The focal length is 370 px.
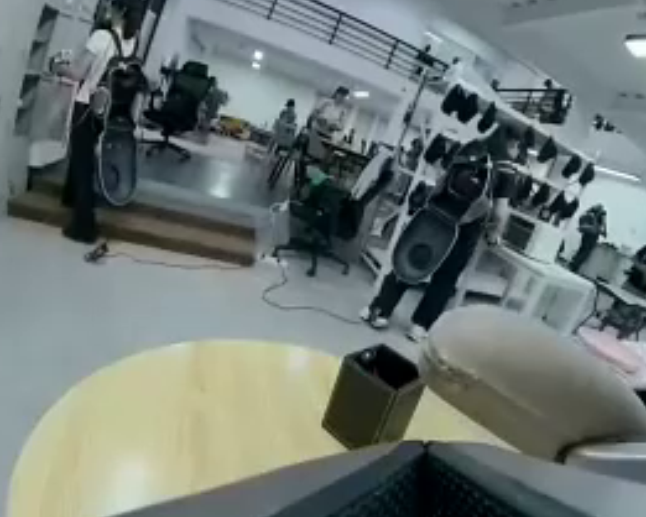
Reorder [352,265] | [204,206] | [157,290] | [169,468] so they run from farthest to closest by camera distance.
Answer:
[352,265] > [204,206] > [157,290] > [169,468]

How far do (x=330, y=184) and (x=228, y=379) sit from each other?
2743mm

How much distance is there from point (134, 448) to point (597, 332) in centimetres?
128.5

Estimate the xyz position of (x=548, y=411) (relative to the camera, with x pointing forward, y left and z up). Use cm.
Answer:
(15.8, -11.0, -8.1)

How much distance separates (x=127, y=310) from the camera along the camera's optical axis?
1928 millimetres

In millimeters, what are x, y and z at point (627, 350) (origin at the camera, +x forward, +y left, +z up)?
(950, -987, -319)

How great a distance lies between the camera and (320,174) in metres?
3.346

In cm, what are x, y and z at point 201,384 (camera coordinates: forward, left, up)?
(52.6, 17.4, -17.4)

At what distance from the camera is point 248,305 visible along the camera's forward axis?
233.9 cm

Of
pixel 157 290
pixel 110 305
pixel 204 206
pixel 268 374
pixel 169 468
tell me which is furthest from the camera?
pixel 204 206

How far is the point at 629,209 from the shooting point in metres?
3.833

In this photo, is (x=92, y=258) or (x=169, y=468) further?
(x=92, y=258)

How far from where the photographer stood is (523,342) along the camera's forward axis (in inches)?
6.83

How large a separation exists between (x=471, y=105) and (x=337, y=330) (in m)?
2.056

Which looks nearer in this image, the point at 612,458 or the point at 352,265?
the point at 612,458

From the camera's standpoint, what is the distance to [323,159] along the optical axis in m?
3.856

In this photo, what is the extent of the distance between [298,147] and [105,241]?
221.6 cm

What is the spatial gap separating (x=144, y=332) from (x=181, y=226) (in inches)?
51.10

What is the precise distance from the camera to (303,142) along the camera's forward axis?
3975 mm

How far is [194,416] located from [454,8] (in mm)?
3835

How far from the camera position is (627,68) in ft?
8.775

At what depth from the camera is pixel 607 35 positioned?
2.387 metres
